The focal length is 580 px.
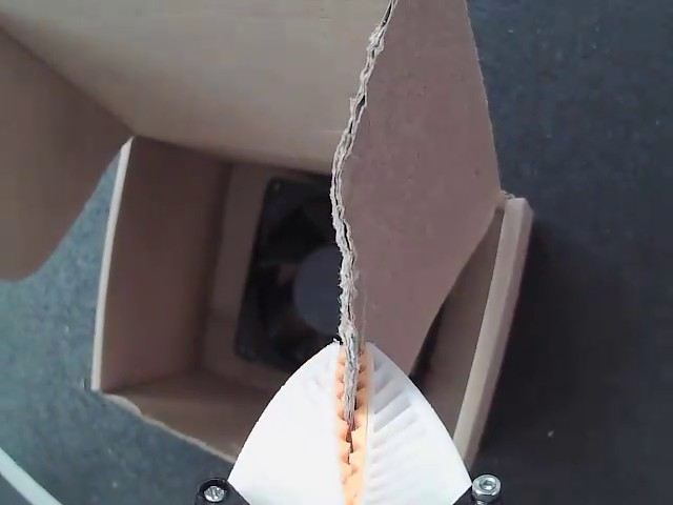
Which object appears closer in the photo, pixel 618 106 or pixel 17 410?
pixel 618 106

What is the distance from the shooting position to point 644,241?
0.251m

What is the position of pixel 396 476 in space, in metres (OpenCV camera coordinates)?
(0.010, 0.041, 0.105)

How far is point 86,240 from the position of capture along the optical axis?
0.372 m

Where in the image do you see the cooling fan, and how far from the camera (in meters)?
[300,289], 0.299 meters

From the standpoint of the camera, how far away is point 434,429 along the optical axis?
115mm

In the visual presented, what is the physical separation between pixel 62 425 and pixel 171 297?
180 millimetres

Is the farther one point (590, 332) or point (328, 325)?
point (328, 325)

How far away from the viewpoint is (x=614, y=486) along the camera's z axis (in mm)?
250

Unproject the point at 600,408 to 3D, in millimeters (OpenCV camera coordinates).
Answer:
(128, 72, 256)

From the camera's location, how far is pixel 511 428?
0.889 feet

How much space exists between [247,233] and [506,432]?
0.178 metres

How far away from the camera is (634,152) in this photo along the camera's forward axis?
9.96 inches

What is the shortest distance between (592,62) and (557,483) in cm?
22.0

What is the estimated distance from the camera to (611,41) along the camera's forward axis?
0.256m

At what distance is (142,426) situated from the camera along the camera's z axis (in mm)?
351

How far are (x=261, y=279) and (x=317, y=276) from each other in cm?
3.5

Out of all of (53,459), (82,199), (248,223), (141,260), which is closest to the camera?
(82,199)
